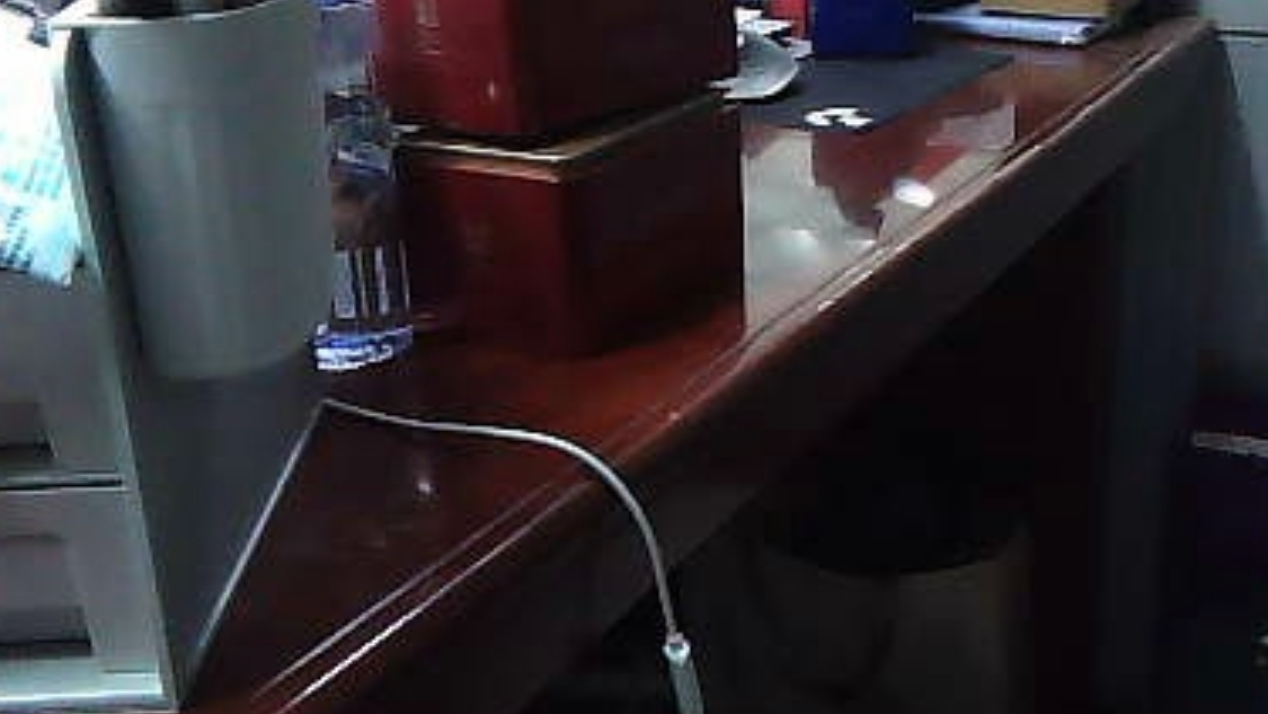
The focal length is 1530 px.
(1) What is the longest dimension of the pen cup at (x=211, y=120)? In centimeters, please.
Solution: ~9.2cm
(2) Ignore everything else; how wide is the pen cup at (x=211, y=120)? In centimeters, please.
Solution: ~5.5cm
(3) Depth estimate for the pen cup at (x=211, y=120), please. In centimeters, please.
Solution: ~38.1cm
